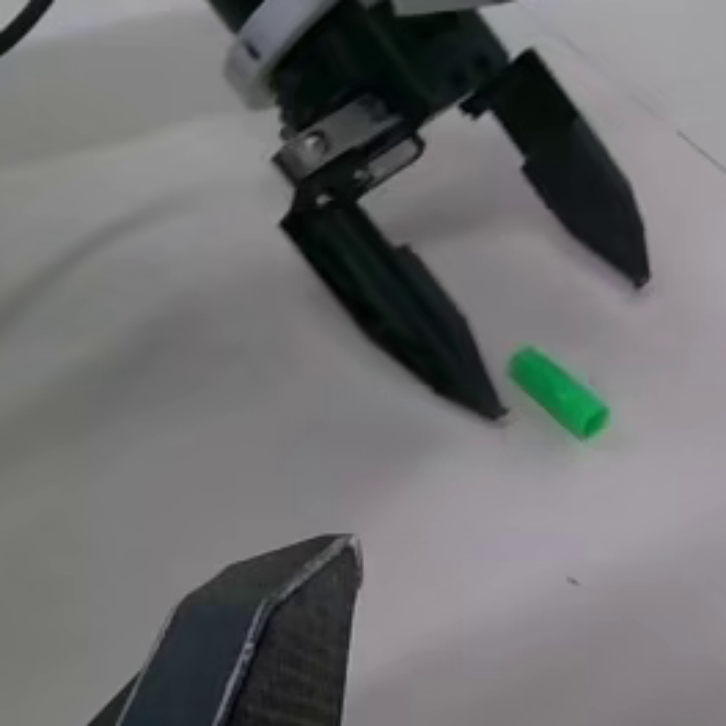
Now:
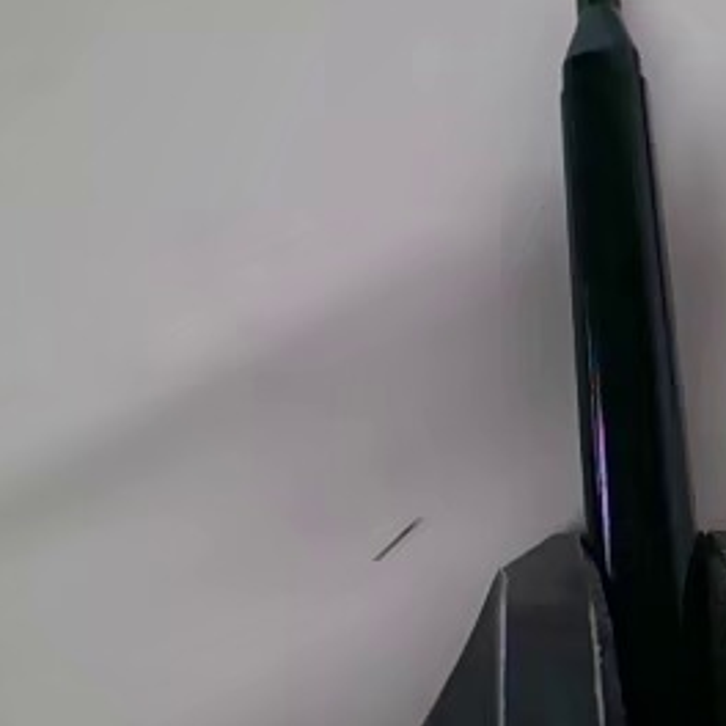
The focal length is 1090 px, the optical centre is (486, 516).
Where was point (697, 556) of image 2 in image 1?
on the gripper
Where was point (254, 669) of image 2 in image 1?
out of view
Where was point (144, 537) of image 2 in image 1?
out of view
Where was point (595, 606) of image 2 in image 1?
on the gripper
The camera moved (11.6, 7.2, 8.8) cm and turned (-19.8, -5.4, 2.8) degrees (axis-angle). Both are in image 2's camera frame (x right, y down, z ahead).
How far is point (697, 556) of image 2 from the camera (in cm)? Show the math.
In image 1: it moves with the camera, so can't triangulate
Estimated depth: about 8.9 cm
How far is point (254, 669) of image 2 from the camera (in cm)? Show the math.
In image 1: out of view, so can't triangulate
Estimated depth: about 11.0 cm
